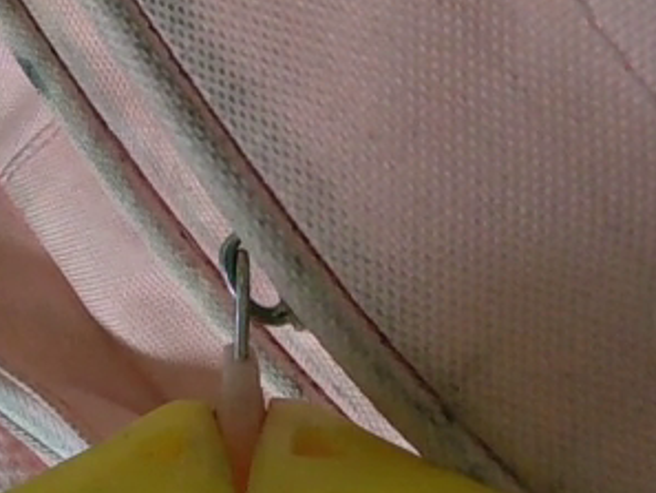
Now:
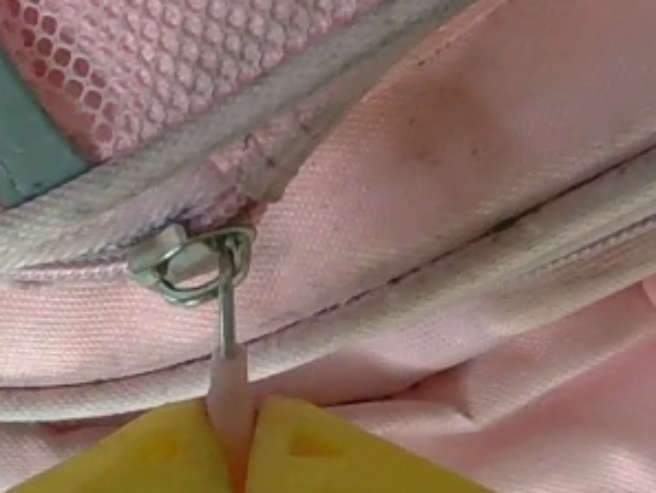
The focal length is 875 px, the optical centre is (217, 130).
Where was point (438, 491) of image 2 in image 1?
on the gripper
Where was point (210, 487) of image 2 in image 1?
on the gripper
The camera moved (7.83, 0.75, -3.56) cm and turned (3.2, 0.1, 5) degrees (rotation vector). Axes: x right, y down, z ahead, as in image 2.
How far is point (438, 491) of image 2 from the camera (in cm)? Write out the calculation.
In image 1: it moves with the camera, so can't triangulate
Depth ~ 7.0 cm
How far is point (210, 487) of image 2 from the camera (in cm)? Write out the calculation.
In image 1: it moves with the camera, so can't triangulate
Depth ~ 7.2 cm
